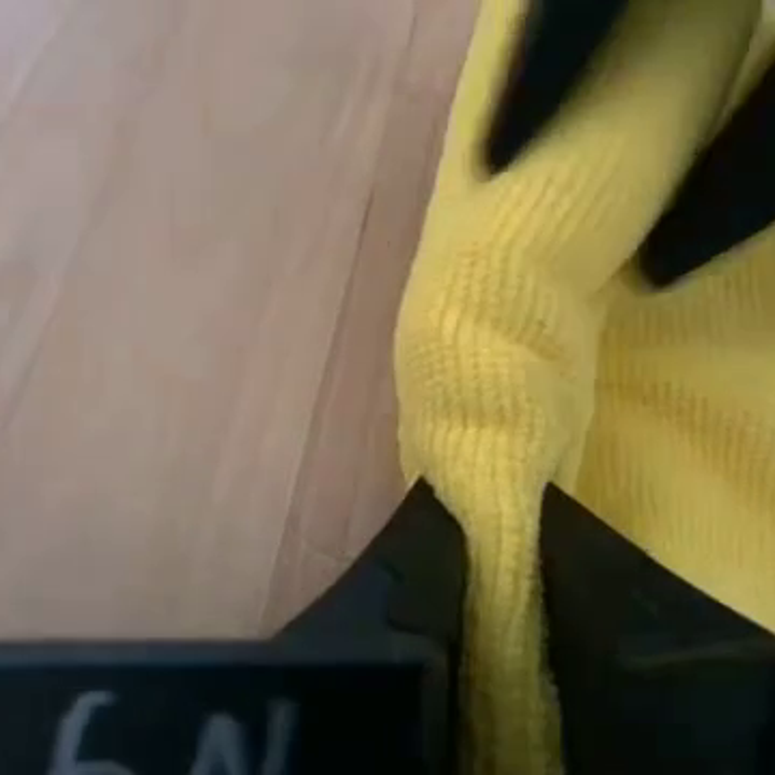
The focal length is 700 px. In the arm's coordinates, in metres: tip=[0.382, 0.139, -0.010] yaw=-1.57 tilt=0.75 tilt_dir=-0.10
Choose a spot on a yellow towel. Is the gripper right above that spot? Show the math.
Yellow towel: at (491, 442)
Going straight down, the gripper lands at: (491, 503)
Error right in the picture ≈ -0.005 m
Error up in the picture ≈ 0.003 m
Picture right, in the arm's axes = (cos(yaw), sin(yaw)) = (cos(-1.57), sin(-1.57)) = (0.001, -1.000)
Picture up, in the arm's axes = (-sin(yaw), cos(yaw)) = (1.000, 0.001)
Move = error right · picture right + error up · picture up = -0.005 · (0.001, -1.000) + 0.003 · (1.000, 0.001) = (0.003, 0.005) m
Goal = tip + move = (0.382, 0.139) + (0.003, 0.005) = (0.385, 0.144) m
Length of the move = √(0.003² + 0.005²) = 0.006 m
Lined up (within 0.02 m)? 0.006 < 0.02, so yes
